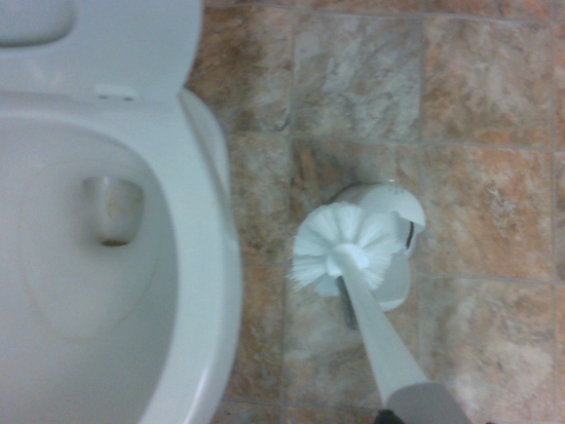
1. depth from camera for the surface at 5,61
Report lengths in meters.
0.443
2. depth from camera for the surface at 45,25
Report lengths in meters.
0.403
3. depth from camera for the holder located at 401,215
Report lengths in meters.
0.688
